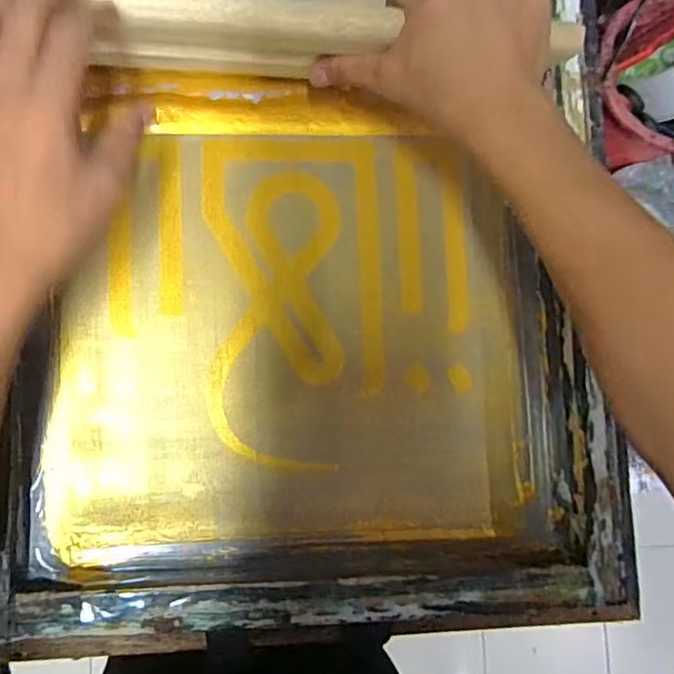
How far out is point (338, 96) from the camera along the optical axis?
0.471 m

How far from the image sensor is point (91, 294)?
1.334 ft

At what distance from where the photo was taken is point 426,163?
483 mm

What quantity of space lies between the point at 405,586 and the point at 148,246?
307 millimetres

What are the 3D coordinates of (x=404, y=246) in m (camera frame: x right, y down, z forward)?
(0.051, -0.073, 0.475)

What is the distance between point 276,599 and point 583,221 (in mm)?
298

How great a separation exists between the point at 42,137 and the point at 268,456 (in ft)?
0.885

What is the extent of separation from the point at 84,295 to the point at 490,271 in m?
0.320

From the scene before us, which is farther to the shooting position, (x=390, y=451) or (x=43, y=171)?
(x=390, y=451)

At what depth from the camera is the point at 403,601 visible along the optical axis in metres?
0.402

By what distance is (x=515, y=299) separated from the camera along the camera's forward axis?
0.488m

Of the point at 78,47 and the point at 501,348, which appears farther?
the point at 501,348

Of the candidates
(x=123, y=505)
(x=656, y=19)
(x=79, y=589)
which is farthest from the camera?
(x=656, y=19)

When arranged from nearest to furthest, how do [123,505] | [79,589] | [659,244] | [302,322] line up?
[659,244] < [79,589] < [123,505] < [302,322]

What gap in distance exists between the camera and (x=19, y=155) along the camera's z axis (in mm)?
256

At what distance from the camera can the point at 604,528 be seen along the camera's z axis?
44.2cm

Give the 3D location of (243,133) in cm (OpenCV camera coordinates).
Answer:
(-7.6, -16.1, 44.7)

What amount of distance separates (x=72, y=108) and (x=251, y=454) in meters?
0.267

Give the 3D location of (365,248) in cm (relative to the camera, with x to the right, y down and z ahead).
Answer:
(1.9, -7.0, 46.5)

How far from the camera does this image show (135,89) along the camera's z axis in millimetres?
431

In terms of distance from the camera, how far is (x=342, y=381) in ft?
1.480

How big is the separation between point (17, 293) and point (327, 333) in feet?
0.782

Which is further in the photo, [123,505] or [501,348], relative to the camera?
[501,348]
